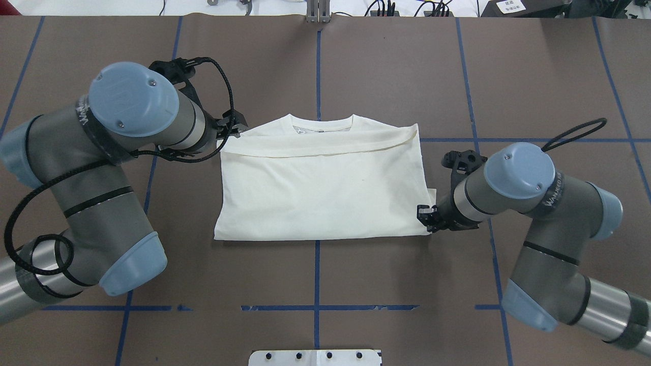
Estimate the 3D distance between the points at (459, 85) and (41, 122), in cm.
90.9
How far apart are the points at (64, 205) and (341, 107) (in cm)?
67.5
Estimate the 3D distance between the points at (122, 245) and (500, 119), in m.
0.895
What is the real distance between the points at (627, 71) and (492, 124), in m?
0.432
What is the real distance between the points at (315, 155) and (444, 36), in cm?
53.1
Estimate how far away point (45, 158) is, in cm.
37.8
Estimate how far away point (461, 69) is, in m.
0.980
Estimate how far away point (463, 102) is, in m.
0.939
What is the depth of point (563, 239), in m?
0.494
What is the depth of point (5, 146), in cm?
37.7
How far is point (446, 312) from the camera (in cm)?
75.6
